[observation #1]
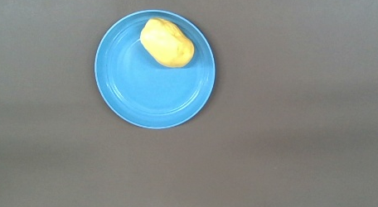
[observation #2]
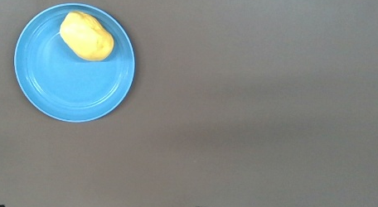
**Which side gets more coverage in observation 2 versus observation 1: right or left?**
Right.

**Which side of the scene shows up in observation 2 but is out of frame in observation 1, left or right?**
Right.

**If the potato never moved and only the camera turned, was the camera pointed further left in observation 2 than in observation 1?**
No.

